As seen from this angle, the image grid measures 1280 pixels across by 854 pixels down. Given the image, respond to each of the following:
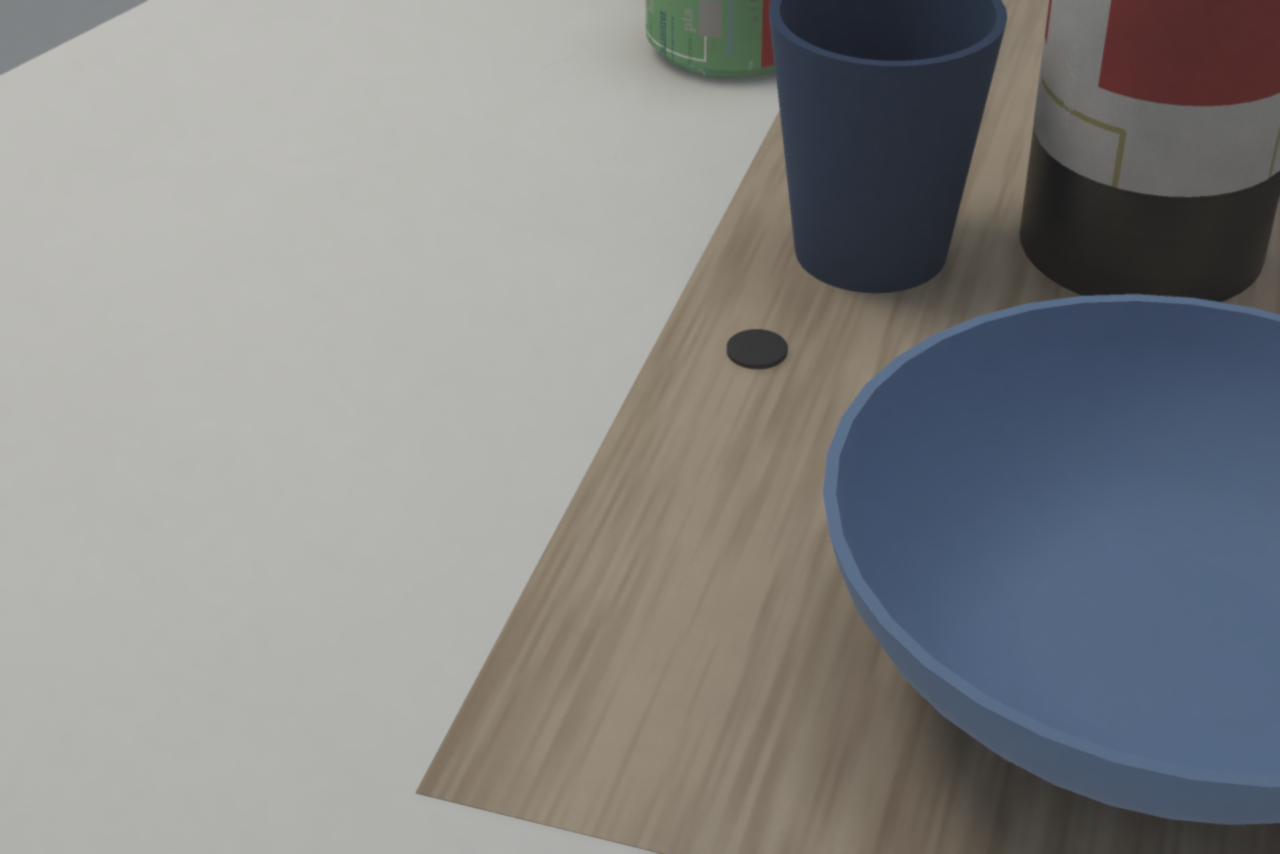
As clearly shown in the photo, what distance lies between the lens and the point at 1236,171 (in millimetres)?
529

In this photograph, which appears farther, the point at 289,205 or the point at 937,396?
the point at 289,205

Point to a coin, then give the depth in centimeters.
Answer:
(757, 349), 54.1 centimeters

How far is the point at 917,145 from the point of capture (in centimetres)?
52.8

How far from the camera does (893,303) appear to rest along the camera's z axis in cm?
56.2

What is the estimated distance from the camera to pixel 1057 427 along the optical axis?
481 millimetres

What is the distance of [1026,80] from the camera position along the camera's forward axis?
672 mm

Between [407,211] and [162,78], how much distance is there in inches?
5.49

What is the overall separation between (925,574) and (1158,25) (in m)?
0.17

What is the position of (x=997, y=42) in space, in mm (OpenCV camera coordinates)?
(101, -109, 522)

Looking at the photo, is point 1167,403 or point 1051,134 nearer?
point 1167,403

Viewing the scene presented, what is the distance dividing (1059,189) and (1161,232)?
33 millimetres

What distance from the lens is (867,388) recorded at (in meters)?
0.45

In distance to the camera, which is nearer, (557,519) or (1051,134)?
(557,519)

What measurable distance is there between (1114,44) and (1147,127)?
0.03 meters

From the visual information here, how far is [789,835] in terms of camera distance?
0.40 m

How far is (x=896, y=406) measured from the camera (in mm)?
458

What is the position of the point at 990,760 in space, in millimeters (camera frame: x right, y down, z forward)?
(80, 76, 419)
